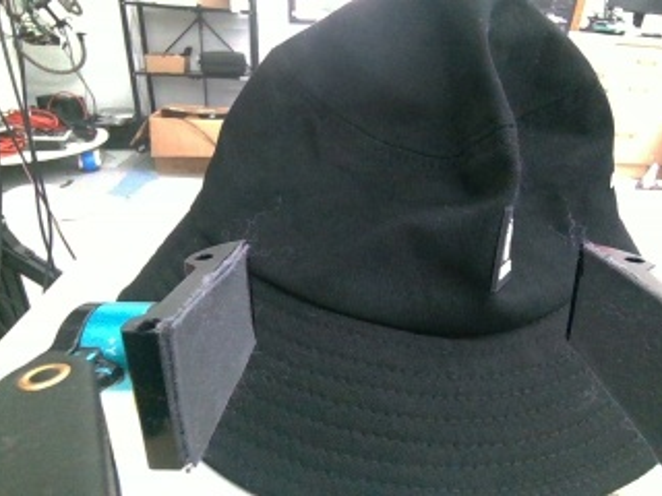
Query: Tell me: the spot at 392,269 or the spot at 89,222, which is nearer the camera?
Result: spot at 392,269
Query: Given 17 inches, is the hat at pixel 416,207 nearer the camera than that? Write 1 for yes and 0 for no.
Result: 1
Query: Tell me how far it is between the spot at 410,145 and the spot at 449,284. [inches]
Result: 2.6
